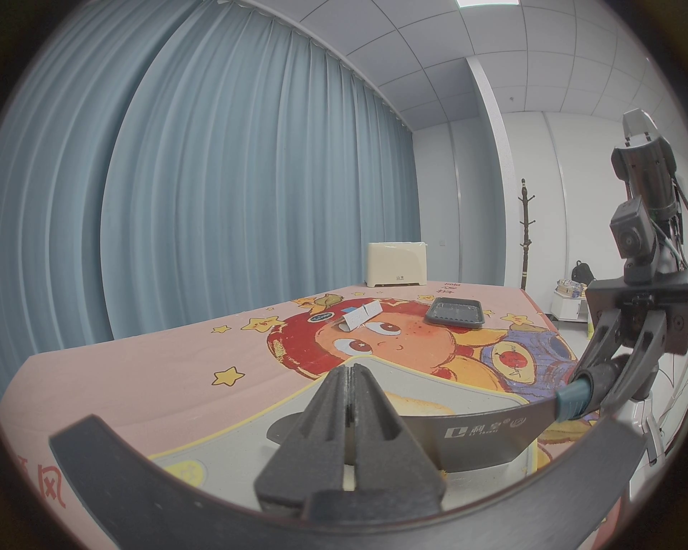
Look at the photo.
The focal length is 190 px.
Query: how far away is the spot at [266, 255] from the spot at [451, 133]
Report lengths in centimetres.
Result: 320.4 cm.
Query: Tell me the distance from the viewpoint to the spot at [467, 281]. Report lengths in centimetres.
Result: 243.4 cm.
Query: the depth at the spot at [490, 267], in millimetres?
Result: 2194 mm.
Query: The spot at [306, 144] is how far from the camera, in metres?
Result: 1.086 m.
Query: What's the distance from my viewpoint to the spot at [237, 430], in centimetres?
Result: 10.6 cm.
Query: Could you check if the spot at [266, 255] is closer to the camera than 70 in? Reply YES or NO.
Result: YES.
